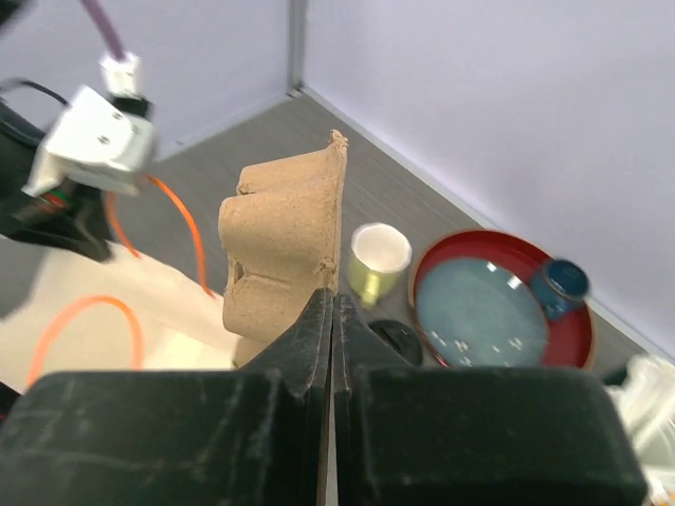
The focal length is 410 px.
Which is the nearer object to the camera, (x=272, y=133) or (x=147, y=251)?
(x=147, y=251)

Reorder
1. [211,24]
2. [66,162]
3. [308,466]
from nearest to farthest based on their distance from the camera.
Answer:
[308,466] < [66,162] < [211,24]

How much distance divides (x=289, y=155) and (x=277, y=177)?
2.200 feet

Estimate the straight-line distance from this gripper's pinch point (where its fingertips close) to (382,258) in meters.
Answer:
0.48

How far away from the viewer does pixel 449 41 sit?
663mm

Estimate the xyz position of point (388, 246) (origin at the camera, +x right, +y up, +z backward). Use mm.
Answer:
(74, 9, -616)

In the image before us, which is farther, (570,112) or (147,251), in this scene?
(147,251)

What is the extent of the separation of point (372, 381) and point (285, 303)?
130 mm

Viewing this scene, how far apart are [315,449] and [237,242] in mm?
113

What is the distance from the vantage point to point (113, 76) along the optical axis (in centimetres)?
23.0

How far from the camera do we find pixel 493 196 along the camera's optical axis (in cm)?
76.1

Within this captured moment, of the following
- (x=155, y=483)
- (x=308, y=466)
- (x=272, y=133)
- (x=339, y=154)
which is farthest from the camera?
(x=272, y=133)

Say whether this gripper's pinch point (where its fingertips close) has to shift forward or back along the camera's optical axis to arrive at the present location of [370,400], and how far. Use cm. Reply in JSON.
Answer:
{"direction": "back", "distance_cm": 11.4}

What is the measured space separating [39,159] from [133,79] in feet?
0.23

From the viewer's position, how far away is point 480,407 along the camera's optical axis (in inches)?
1.29

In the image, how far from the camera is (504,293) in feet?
2.21

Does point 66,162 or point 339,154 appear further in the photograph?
point 66,162

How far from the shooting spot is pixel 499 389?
0.110 feet

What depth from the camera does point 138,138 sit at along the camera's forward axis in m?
0.24

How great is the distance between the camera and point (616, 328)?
27.27 inches

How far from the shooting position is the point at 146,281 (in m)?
0.36

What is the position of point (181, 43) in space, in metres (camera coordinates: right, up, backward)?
(-0.277, 0.368, -0.722)

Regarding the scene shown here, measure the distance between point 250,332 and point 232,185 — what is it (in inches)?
25.09

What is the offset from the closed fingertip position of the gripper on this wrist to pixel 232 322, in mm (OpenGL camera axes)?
(-42, -11, -22)

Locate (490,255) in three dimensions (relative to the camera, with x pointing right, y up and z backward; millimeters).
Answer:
(270, -6, -733)

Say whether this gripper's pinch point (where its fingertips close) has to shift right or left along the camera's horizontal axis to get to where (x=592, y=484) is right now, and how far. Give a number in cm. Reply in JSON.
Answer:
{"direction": "right", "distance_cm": 2.1}

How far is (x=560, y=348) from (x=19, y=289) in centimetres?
83.3
